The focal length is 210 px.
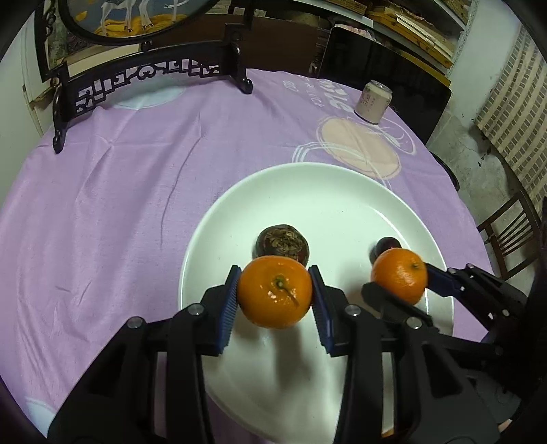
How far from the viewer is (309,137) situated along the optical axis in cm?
29.8

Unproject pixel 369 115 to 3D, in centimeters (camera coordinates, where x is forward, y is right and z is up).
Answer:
(38.5, 20.9, 22.0)

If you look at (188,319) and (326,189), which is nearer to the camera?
(188,319)

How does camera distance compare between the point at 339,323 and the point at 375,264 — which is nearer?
the point at 339,323

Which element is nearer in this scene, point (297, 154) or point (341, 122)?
point (297, 154)

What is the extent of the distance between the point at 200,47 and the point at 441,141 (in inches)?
64.87

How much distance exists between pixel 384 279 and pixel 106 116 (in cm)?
44.7

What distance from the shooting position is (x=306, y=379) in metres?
0.120

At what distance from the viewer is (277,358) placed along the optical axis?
127 mm

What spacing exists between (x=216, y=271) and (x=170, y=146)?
0.578 feet

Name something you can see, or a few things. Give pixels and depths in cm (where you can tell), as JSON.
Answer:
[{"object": "white plate", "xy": [342, 205], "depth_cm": 21.5}, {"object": "purple cloth", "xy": [120, 191], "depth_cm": 17.9}, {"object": "pale drink can", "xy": [373, 101], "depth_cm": 35.9}, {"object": "black carved stand", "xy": [132, 61]}]

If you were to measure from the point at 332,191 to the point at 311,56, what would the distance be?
1014mm

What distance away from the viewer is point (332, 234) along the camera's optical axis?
197mm

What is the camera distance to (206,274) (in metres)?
0.136

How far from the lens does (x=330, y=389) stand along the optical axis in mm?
117

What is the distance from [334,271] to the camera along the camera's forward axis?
177mm

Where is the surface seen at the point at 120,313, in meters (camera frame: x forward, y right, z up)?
(0.118, -0.119, -0.075)

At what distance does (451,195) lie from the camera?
30.5 cm
